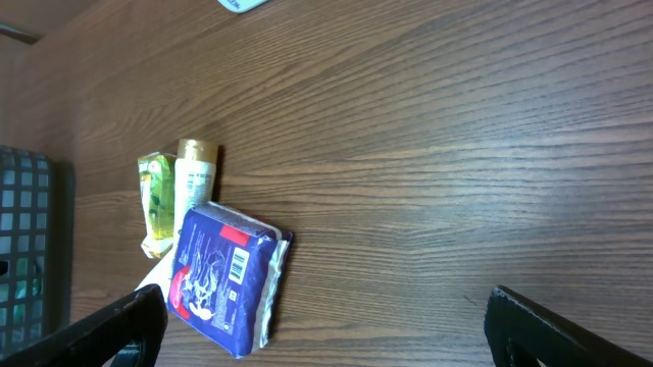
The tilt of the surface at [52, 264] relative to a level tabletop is 75 degrees.
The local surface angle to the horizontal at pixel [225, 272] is 1 degree.
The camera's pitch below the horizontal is 60 degrees.
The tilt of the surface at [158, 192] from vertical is 41 degrees.
